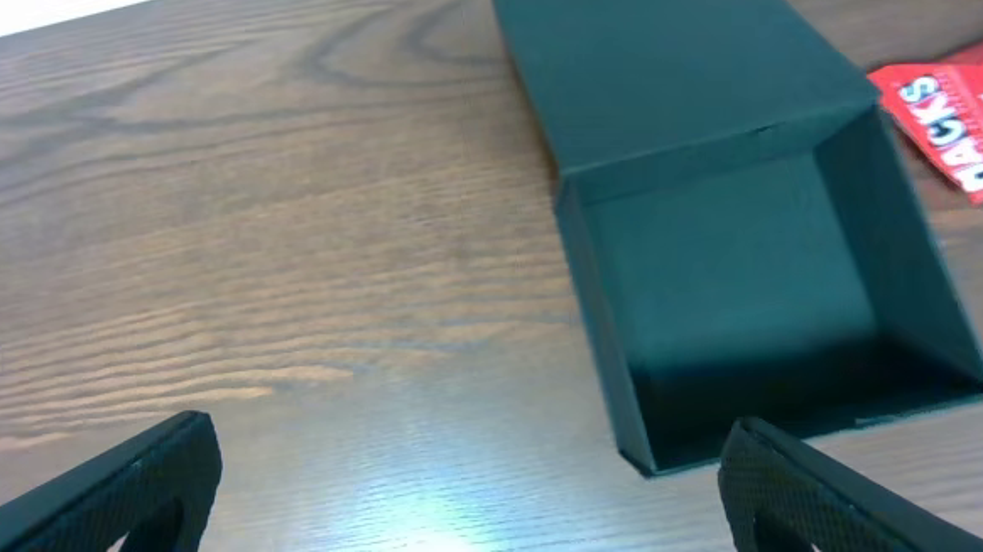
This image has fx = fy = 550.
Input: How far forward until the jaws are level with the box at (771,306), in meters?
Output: approx. 0.261 meters
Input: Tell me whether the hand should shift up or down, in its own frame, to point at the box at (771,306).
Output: down
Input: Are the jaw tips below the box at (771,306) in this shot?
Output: yes
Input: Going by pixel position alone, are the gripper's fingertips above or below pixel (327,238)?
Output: below
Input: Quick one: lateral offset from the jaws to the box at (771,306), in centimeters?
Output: 21.8 centimeters right
